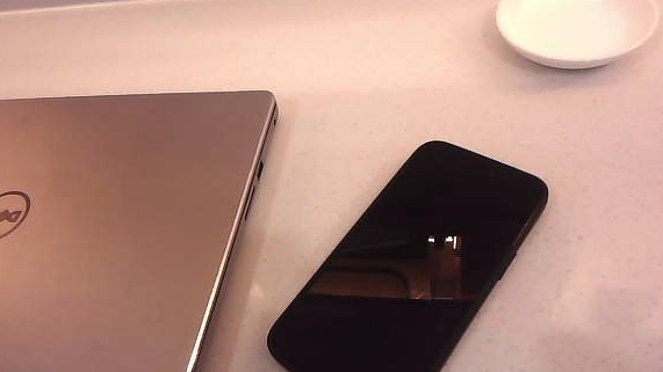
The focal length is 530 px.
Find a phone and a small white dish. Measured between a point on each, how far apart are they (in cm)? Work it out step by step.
Phone: pixel (368, 334), depth ≈ 25.9 cm
Small white dish: pixel (570, 20), depth ≈ 38.0 cm
Gap in the image plane ≈ 25.0 cm
Depth gap = 38.0 - 25.9 = 12.1 cm
Distance = √(gap in the image plane² + depth gap²) = √(25.0² + 12.1²) = 27.8 cm
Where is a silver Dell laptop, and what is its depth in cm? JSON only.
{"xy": [95, 209], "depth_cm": 32.8}
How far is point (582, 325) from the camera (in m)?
0.253
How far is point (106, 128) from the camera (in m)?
0.376
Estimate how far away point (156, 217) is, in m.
0.315
